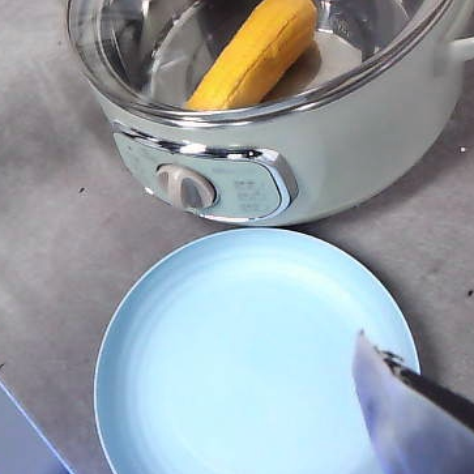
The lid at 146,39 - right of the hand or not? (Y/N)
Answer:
N
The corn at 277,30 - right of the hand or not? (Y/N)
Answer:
Y
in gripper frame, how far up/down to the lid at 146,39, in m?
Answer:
up 0.058 m
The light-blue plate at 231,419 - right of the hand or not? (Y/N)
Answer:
Y
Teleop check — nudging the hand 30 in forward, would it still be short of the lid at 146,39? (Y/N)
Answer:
N
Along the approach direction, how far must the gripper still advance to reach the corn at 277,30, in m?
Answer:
0.295 m
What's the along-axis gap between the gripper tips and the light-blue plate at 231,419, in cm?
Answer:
19.0 cm
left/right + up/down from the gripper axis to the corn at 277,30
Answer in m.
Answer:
right 0.076 m and up 0.065 m
